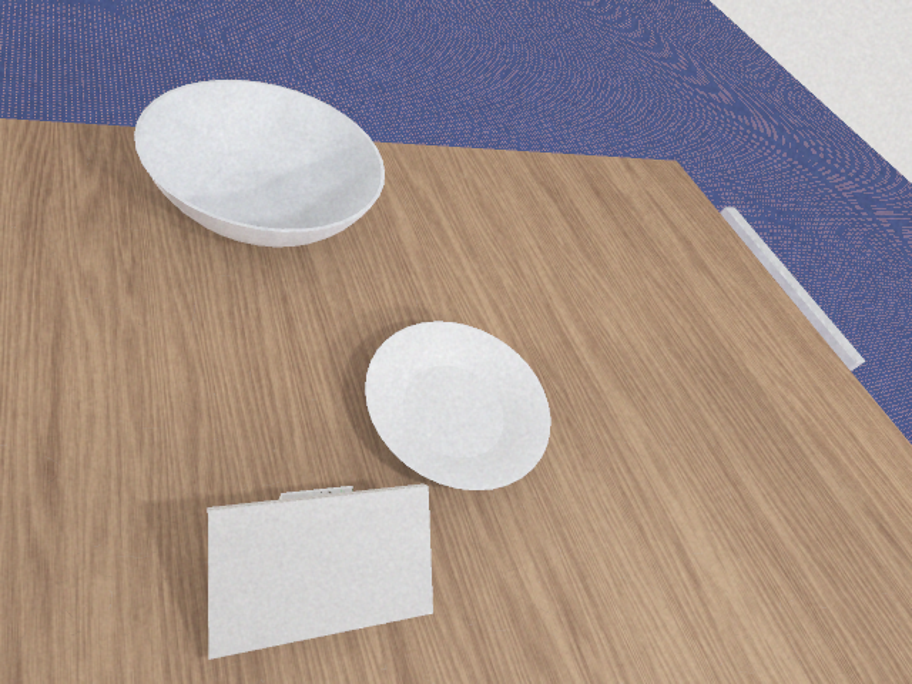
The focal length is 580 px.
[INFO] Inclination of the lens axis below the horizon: 48 degrees
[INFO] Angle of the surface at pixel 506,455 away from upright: 60 degrees
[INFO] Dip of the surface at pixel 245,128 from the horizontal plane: 49 degrees
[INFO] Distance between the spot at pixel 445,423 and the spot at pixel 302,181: 11 in
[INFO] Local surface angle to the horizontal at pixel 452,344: 31 degrees
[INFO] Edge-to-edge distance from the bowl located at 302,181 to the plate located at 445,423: 4 in
